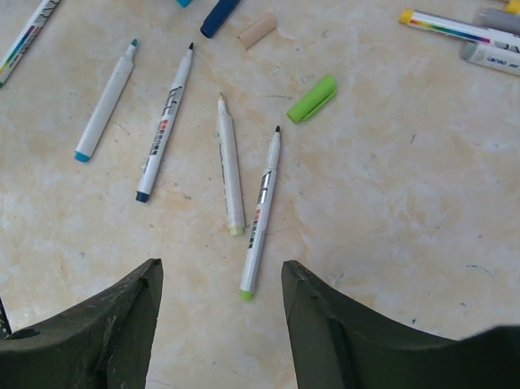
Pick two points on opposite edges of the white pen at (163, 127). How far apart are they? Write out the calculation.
Actual span ≈ 13.4 cm
Edge pixels: (140, 202), (191, 43)
Span in the image = sqrt((191 - 140)^2 + (202 - 43)^2) = 167 px
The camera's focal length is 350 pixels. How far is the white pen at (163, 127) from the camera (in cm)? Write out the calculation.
Depth = focal length * actual span / span in the image = 350 * 13.4 / 167 = 28.1 cm
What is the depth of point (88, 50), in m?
0.304
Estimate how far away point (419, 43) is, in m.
0.262
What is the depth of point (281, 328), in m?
0.264
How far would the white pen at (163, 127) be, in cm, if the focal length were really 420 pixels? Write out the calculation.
Depth = focal length * actual span / span in the image = 420 * 13.4 / 167 = 33.7 cm
